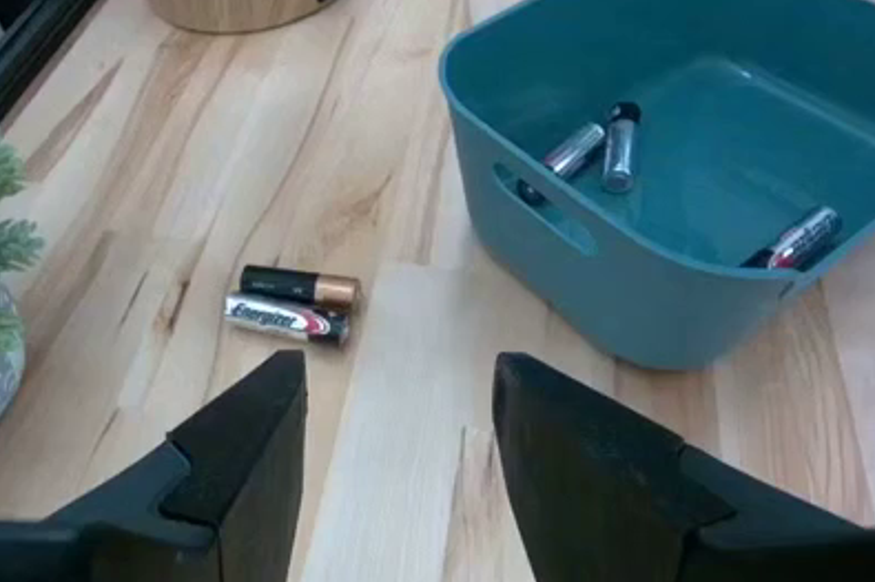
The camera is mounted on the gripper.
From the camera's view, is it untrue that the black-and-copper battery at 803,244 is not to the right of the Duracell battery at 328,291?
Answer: yes
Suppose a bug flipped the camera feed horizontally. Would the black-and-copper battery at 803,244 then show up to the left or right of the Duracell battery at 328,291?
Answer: left
